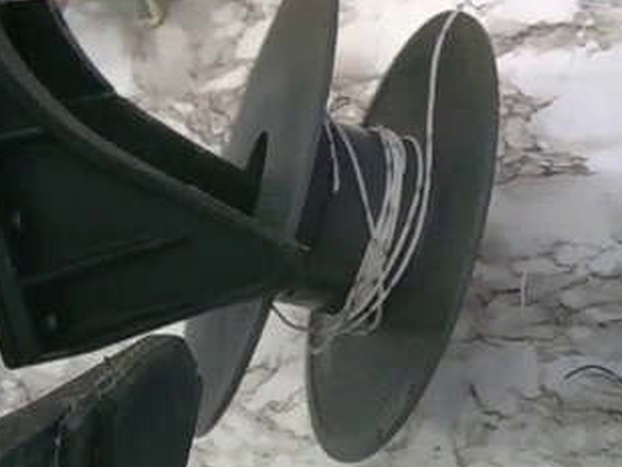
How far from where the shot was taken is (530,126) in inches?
19.77

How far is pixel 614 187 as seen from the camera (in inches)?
17.93

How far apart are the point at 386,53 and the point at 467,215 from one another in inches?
12.60

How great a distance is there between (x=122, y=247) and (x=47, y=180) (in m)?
0.027

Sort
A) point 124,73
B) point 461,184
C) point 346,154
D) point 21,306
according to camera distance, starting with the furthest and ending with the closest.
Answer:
point 124,73 → point 346,154 → point 461,184 → point 21,306

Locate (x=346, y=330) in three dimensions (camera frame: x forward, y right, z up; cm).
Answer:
(35.6, 1.5, -3.9)

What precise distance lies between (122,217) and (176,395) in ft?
0.407

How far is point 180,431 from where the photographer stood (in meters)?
0.145

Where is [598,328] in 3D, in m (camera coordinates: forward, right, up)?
(0.429, 0.146, -0.048)

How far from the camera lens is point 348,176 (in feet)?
1.073

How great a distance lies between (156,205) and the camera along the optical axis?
261 millimetres

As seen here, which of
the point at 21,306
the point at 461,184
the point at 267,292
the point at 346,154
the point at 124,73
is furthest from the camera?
the point at 124,73

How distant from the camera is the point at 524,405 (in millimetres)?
435

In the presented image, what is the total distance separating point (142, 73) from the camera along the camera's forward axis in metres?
0.734

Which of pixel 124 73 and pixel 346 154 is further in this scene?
pixel 124 73

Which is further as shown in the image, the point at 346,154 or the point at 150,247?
the point at 346,154

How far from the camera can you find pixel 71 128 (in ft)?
0.811

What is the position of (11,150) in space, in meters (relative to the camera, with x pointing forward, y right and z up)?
(0.250, -0.079, 0.022)

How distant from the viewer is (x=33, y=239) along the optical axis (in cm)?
25.7

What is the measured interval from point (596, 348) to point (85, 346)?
0.871ft

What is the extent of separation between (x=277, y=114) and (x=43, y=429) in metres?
0.231

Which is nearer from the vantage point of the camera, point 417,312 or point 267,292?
point 267,292

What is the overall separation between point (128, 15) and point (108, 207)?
0.560 meters
